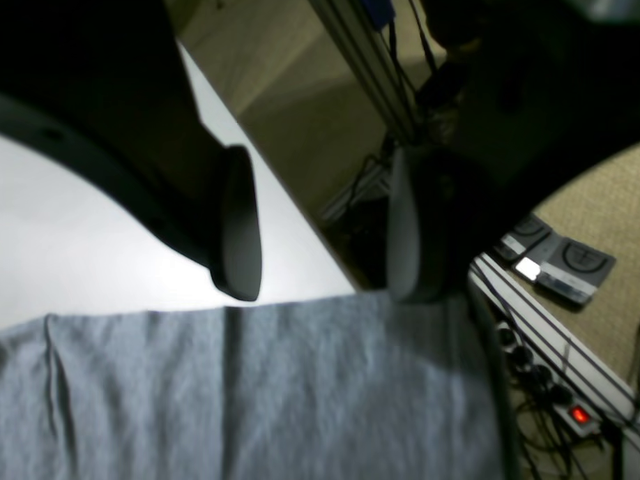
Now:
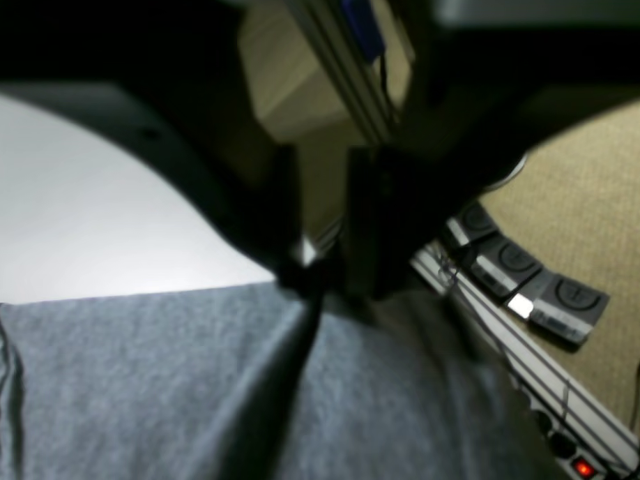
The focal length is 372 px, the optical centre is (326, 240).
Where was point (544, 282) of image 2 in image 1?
[552, 246]
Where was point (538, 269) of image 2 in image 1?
[547, 233]
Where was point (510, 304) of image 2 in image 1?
[518, 267]
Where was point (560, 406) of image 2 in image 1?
[560, 361]
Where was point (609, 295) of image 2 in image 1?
[616, 258]
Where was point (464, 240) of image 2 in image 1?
hidden
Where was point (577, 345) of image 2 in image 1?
[581, 305]
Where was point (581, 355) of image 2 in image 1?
[584, 315]
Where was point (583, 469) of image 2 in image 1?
[579, 416]
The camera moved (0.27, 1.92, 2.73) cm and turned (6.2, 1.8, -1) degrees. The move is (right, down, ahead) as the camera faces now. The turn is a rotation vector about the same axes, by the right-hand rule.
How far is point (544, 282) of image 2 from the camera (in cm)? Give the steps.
In image 1: (552, 246)
Lens distortion: small
Without the rotation = (552, 246) rotated by (-6.2, -1.8, 1) degrees = (538, 290)
Shift in y = 290 - 282 = 8 px, too small to triangulate
Estimated depth ≈ 76.0 cm
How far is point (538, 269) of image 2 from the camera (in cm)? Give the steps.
In image 1: (547, 233)
Lens distortion: small
Without the rotation = (547, 233) rotated by (-6.2, -1.8, 1) degrees = (532, 277)
Shift in y = 277 - 269 = 8 px, too small to triangulate
Estimated depth ≈ 77.4 cm
